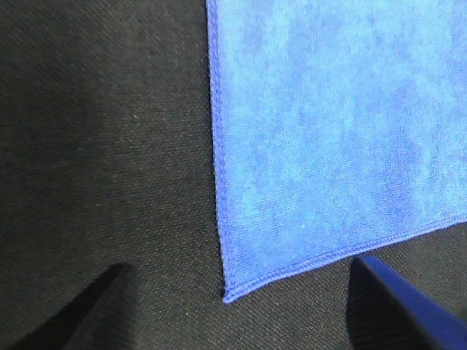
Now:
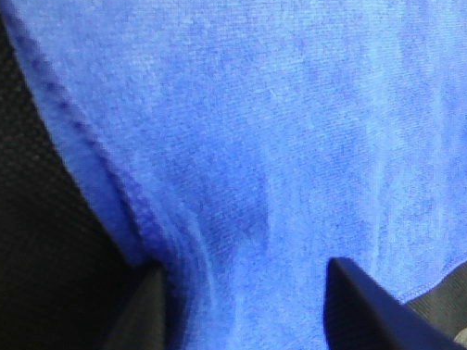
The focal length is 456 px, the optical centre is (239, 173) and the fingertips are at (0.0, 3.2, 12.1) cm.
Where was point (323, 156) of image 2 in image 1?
[385, 93]
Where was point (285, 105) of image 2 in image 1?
[360, 55]
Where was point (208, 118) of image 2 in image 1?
[312, 55]
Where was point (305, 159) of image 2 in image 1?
[373, 92]
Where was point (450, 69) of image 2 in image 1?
out of view
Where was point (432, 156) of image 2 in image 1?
out of view
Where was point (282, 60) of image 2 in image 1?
[358, 29]
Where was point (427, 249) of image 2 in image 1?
out of view
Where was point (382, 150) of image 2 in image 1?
[432, 99]
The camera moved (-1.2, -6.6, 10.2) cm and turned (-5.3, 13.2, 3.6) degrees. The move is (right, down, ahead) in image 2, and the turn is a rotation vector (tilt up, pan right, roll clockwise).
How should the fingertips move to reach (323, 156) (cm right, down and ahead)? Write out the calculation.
In image 1: (385, 93)
Lens distortion: small
With the camera's turn undone = (385, 93) rotated by (5.3, -13.2, -3.6) degrees = (271, 47)
Parallax in y = 47 - 156 = -109 px
Pixels from centre = 47 - 173 = -126 px
Depth = (focal length * move down - pixels from centre * move ahead) / parallax = (456 * (-6.6) - (-126) * 10.2) / (-109) = (-3009.6 - (-1285.2)) / (-109) = -1724.4 / (-109) = 15.8 cm
Right of the camera = (x - centre x) * depth / focal length = (323 - 239) * 15.8 / 456 = 2.9 cm
Down from the camera = (y - centre y) * depth / focal length = (156 - 173) * 15.8 / 456 = -0.6 cm
From the fingertips = (right, down, depth) - fingertips = (2.9, -0.6, 15.8) - (0.0, 3.2, 12.1) = (2.9, -3.8, 3.7) cm
Between the fingers? no
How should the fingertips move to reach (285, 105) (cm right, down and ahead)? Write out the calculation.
In image 1: (360, 55)
Lens distortion: small
With the camera's turn undone = (360, 55) rotated by (5.3, -13.2, -3.6) degrees = (245, 9)
Parallax in y = 9 - 105 = -96 px
Pixels from centre = 9 - 173 = -164 px
Depth = (focal length * move down - pixels from centre * move ahead) / parallax = (456 * (-6.6) - (-164) * 10.2) / (-96) = (-3009.6 - (-1672.8)) / (-96) = -1336.8 / (-96) = 13.9 cm
Right of the camera = (x - centre x) * depth / focal length = (285 - 239) * 13.9 / 456 = 1.4 cm
Down from the camera = (y - centre y) * depth / focal length = (105 - 173) * 13.9 / 456 = -2.1 cm
From the fingertips = (right, down, depth) - fingertips = (1.4, -2.1, 13.9) - (0.0, 3.2, 12.1) = (1.4, -5.3, 1.8) cm
Between the fingers? no
